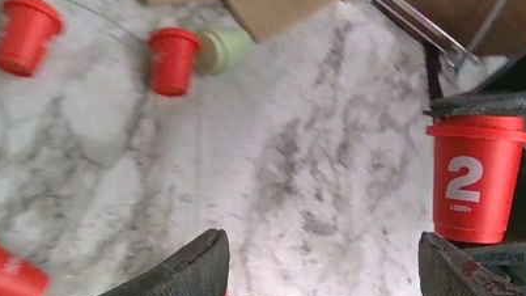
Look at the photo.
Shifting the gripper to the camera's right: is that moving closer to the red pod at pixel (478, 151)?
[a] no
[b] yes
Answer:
[b] yes
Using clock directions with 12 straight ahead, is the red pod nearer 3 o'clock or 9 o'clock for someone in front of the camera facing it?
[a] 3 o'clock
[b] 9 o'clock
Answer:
[b] 9 o'clock
